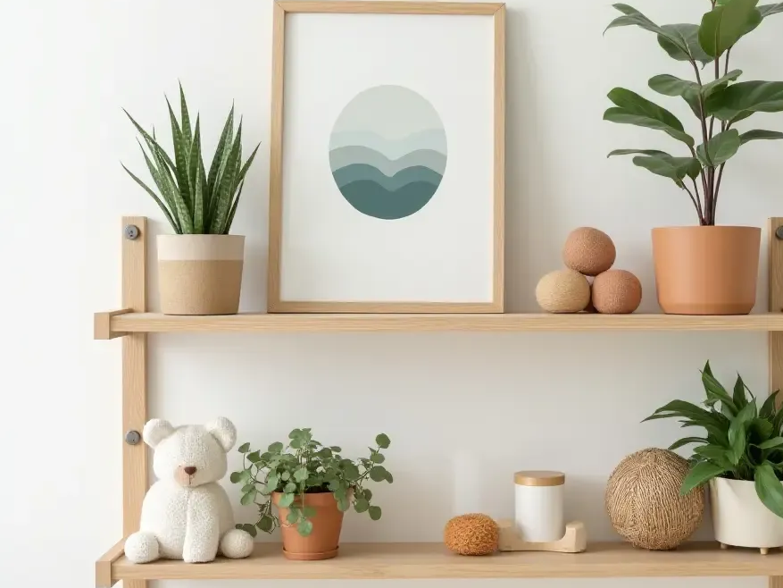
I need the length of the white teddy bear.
Best guess, 0.2 m.
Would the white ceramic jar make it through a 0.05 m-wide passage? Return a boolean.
false
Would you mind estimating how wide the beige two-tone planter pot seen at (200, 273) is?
I'd put it at 0.1 m.
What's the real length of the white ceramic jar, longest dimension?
It's 0.1 m long.
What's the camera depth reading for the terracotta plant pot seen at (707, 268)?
The terracotta plant pot seen at (707, 268) sits about 1.8 m away.
